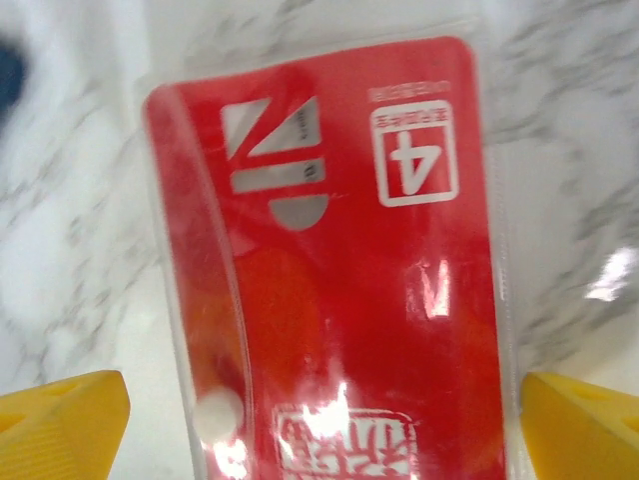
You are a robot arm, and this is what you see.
### Along the approach axis, how far is the red packet near (329, 249) ahead of the jaws (inches)? Digits only.
0.6

### What is the two-direction offset between the gripper axis and the red packet near (329, 249) (inches)?
right 0.1, up 1.2

